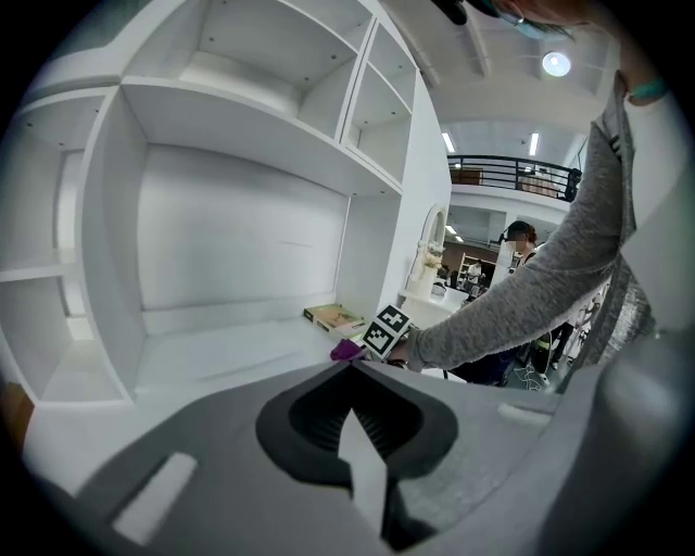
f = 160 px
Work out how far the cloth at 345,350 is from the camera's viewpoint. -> About 41cm.
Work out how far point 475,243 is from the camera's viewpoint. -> About 477cm.
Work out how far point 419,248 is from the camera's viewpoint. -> About 133cm.
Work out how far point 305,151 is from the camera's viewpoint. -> About 31cm.
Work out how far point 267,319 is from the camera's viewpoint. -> About 52cm.
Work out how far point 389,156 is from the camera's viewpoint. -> About 49cm.
